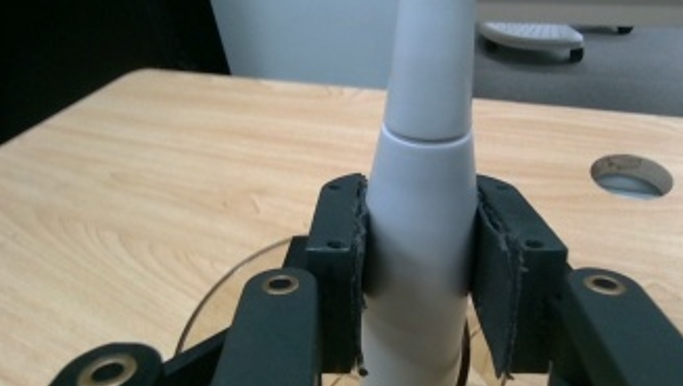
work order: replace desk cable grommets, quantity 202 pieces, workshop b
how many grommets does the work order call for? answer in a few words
202 pieces

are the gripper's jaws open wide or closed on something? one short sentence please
the jaws are closed around a smooth pale object.

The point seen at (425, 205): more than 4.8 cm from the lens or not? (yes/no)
Yes

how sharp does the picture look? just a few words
a bit soft and grainy

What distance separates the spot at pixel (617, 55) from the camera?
148.9 cm

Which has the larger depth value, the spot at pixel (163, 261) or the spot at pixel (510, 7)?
The spot at pixel (510, 7)

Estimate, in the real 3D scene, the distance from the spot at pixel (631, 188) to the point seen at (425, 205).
26.0 cm

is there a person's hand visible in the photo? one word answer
no

